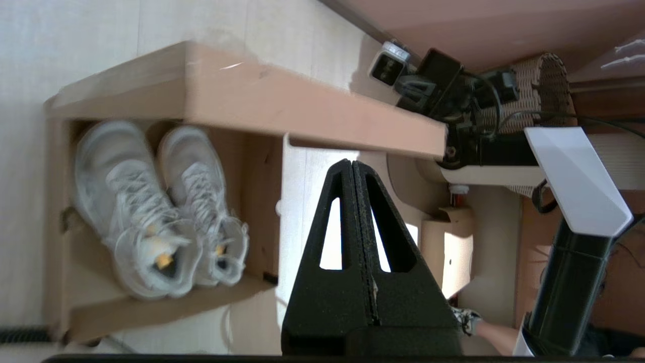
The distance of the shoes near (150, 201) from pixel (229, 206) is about 20 centimeters.
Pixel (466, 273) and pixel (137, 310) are 122 centimeters apart.
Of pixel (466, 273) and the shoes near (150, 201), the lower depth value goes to the shoes near (150, 201).
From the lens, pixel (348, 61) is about 93 centimeters away.
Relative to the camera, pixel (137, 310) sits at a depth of 50 centimeters.
